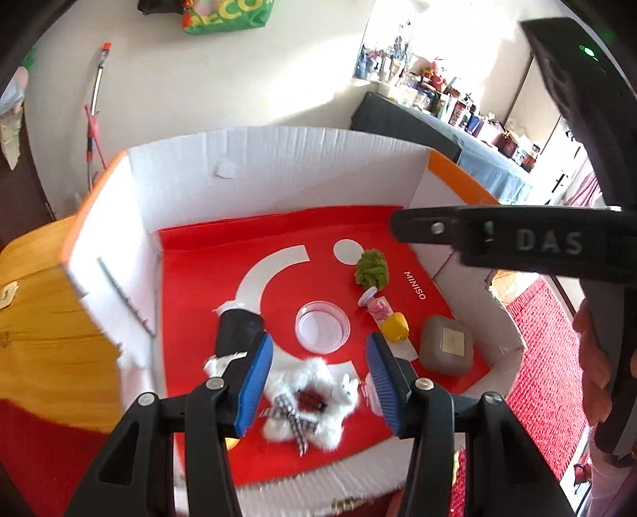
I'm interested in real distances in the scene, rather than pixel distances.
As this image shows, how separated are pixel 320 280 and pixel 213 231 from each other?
10.7cm

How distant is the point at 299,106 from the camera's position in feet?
3.018

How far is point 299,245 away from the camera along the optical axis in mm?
237

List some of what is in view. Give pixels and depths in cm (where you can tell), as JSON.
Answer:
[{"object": "white cardboard box", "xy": [303, 171], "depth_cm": 20.2}, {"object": "clear round dish", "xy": [321, 327]}, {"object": "black cylinder", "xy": [239, 330], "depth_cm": 15.4}]

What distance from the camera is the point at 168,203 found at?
6.61 inches

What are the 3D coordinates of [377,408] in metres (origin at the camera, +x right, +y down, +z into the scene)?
(0.041, 0.096, 0.146)

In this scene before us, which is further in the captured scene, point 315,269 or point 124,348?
point 315,269

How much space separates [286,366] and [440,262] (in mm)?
180

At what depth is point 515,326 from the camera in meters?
0.154

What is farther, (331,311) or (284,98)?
(284,98)

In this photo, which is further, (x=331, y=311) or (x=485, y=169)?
(x=485, y=169)

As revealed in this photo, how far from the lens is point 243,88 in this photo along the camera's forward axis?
770 millimetres

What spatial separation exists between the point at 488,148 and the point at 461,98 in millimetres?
314

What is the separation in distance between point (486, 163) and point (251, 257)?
0.894 meters

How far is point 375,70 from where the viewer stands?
84.2 cm

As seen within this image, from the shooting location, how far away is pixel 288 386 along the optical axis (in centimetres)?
14.0

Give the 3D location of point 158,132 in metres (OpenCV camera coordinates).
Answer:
(-0.698, -0.606, 0.763)

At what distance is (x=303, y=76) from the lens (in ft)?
2.637
